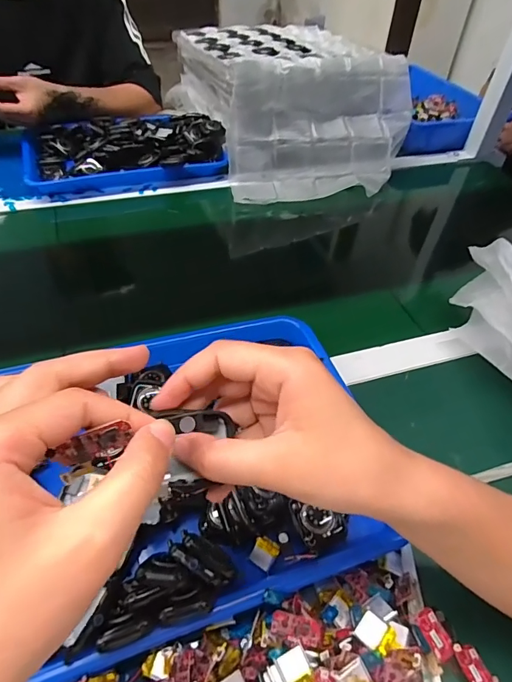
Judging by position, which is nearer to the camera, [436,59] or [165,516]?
[165,516]

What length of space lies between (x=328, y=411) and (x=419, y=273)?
2.922 feet

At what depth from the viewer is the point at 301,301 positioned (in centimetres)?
206.2

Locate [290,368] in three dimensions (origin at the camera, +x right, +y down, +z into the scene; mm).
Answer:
(16, 13, 203)

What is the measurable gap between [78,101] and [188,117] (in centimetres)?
20.3

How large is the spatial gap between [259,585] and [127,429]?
0.638 ft

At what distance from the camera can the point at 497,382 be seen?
442mm

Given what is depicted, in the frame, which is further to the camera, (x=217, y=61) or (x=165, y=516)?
(x=217, y=61)

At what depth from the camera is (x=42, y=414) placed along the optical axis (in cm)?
14.6

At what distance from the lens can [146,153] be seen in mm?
740

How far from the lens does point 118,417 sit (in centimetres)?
17.2

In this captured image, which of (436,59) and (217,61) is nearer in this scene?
(217,61)

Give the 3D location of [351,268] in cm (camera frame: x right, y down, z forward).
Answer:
(44.0, -33.1, 198.7)

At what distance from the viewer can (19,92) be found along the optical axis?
0.723 meters

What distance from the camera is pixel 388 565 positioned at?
32.8 cm

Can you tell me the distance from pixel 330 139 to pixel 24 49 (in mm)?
635

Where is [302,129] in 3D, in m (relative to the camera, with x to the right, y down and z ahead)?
(0.076, -0.344, 0.705)

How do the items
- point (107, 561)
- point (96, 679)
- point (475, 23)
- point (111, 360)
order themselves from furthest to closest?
1. point (475, 23)
2. point (96, 679)
3. point (111, 360)
4. point (107, 561)

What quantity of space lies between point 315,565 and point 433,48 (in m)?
1.666

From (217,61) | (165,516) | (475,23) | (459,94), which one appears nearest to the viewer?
(165,516)

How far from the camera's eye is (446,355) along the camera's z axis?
0.457m

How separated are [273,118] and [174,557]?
0.657m

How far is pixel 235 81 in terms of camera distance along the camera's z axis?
0.654 meters
